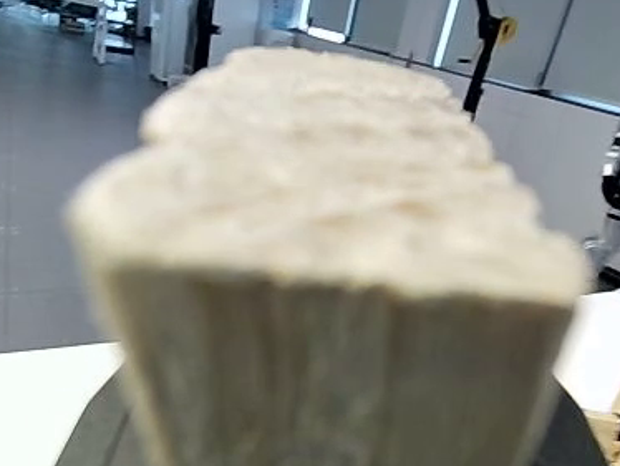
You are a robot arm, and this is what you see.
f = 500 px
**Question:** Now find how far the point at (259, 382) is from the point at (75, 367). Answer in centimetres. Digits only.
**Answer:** 44.9

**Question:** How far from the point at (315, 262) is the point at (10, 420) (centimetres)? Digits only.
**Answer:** 42.2

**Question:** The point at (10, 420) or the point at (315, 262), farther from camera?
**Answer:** point at (10, 420)

